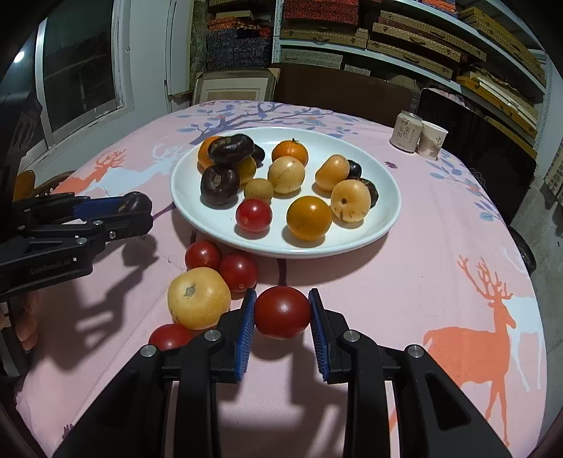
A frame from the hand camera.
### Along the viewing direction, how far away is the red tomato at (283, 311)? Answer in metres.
0.104 metres

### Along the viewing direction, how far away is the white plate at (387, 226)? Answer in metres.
0.168 metres

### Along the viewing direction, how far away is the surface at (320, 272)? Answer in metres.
0.179 metres

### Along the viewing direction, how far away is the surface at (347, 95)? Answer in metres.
1.039 metres

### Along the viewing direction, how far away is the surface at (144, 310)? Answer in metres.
0.138 metres

